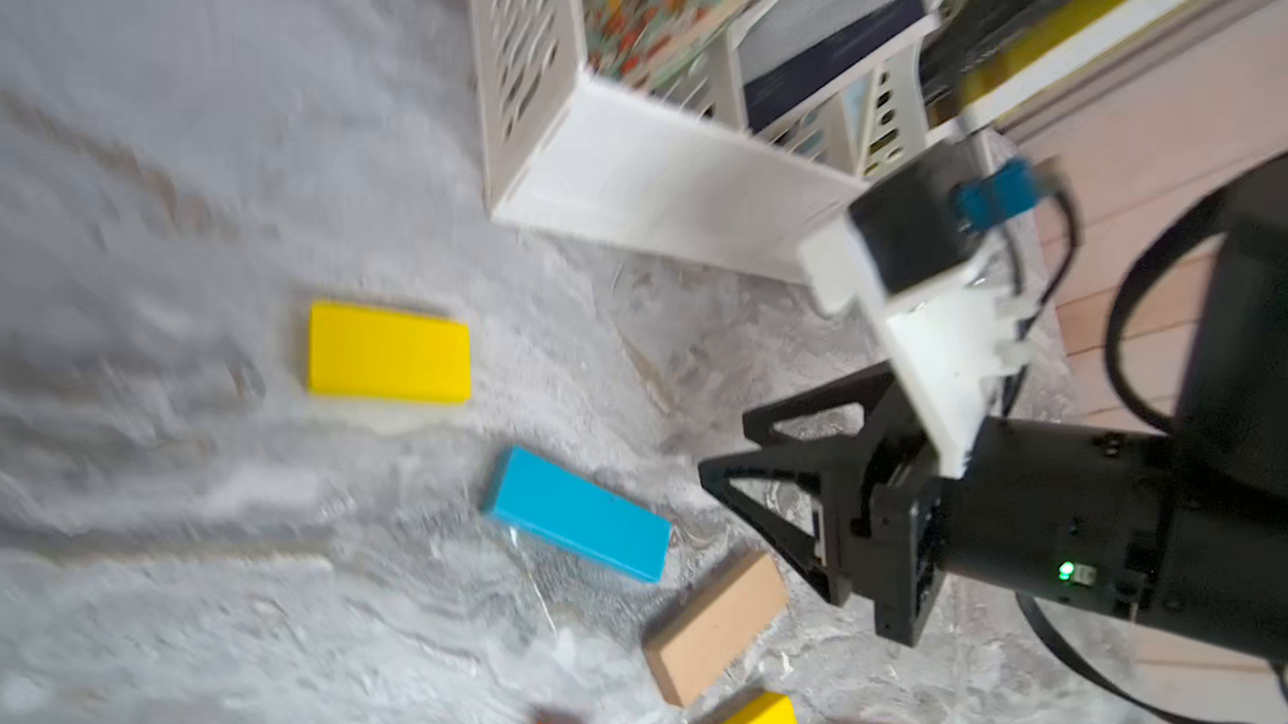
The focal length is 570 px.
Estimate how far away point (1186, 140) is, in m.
0.559
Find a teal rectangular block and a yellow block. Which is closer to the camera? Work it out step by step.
Teal rectangular block: at (542, 499), depth ≈ 24.5 cm
Yellow block: at (379, 354), depth ≈ 22.0 cm
Depths: 22.0 < 24.5
Answer: yellow block
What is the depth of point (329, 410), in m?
0.221
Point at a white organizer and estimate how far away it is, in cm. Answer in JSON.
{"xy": [622, 167], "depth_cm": 24.2}
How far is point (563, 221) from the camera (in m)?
0.278
